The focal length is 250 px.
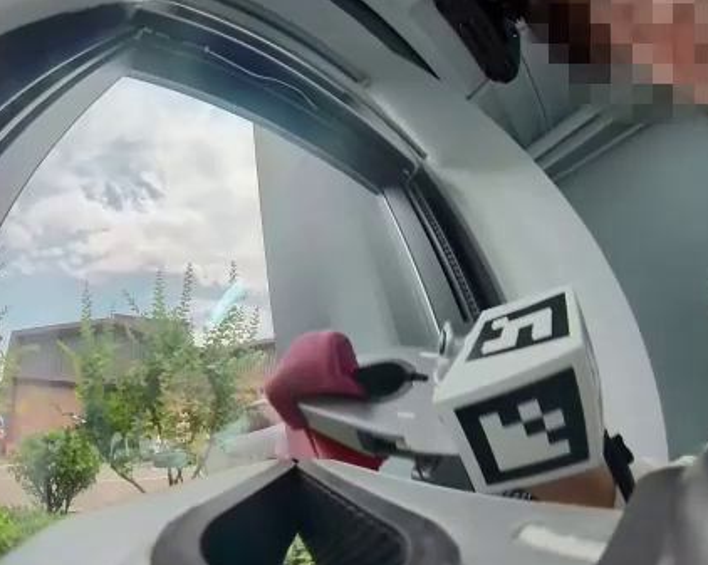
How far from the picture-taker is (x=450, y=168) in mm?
683

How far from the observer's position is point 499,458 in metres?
0.094

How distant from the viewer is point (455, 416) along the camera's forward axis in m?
0.099

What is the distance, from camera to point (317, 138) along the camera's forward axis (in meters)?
0.538

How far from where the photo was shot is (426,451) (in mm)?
122

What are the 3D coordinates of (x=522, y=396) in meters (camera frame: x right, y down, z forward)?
(0.069, 0.041, 0.090)

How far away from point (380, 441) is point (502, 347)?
3.59 inches

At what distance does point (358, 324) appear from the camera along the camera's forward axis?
2.464ft

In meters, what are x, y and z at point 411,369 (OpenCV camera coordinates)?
(0.045, 0.064, 0.186)

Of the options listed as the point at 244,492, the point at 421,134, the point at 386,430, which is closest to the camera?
the point at 244,492

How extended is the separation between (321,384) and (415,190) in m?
0.619

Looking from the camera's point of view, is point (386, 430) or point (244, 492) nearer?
point (244, 492)

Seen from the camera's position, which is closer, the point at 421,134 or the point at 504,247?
the point at 504,247

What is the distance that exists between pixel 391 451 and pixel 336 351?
0.078m

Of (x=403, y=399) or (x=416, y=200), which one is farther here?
(x=416, y=200)

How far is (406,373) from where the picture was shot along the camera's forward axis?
7.32 inches

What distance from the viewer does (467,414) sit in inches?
3.86

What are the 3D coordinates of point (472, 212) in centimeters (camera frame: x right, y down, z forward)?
(28.7, -17.4, 62.1)

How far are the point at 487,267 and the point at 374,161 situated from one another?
14.07 inches

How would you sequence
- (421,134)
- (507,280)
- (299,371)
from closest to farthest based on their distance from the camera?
(299,371) → (507,280) → (421,134)

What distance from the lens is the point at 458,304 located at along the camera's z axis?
0.528 m

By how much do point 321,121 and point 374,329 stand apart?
20.40 inches

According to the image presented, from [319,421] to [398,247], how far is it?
56.9 centimetres
